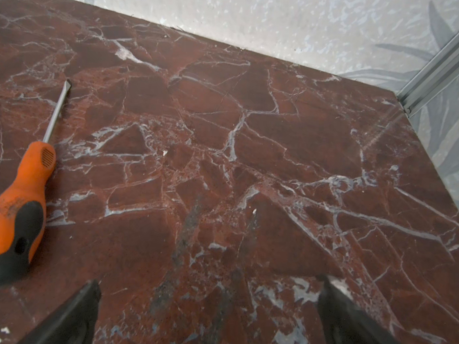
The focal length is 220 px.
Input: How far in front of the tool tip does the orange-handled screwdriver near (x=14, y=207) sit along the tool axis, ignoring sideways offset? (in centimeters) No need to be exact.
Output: About 6 cm, forward only.
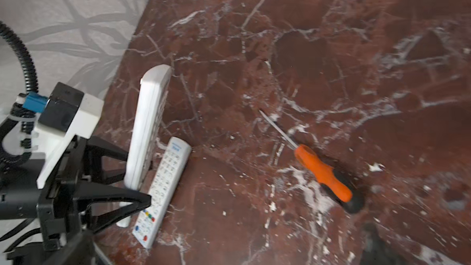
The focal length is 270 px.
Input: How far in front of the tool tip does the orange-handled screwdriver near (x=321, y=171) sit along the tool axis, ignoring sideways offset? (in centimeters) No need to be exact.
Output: About 20 cm, forward only.
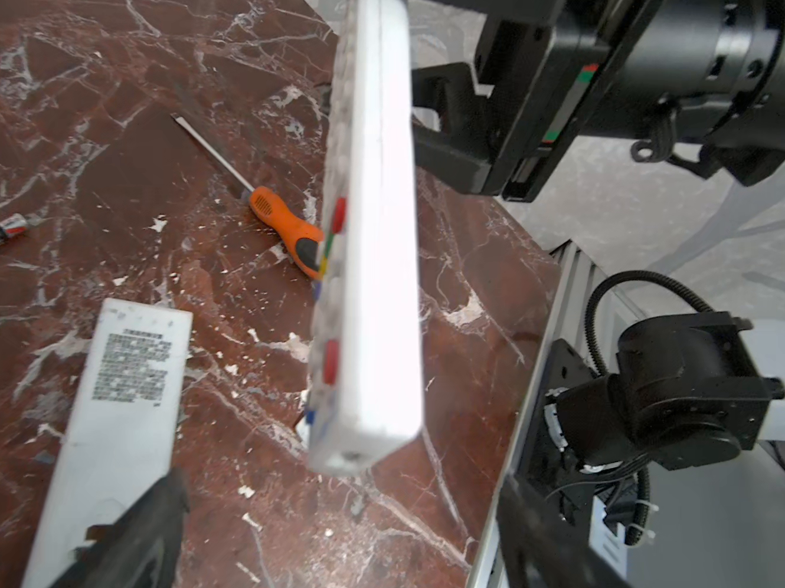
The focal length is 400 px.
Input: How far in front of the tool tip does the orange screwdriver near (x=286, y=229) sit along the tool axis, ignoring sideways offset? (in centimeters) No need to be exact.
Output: About 23 cm, forward only.
